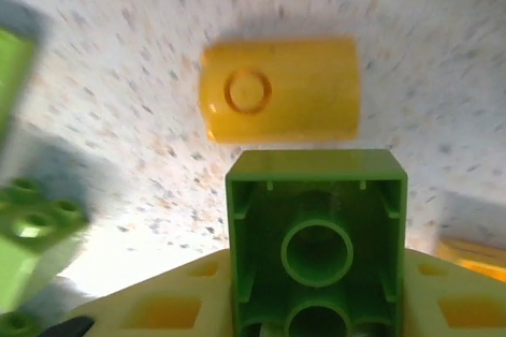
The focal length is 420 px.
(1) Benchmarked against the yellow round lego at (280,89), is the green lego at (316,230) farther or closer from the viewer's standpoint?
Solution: closer
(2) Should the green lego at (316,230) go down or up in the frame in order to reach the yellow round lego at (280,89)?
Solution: up
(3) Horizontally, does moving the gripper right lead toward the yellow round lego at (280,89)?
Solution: No
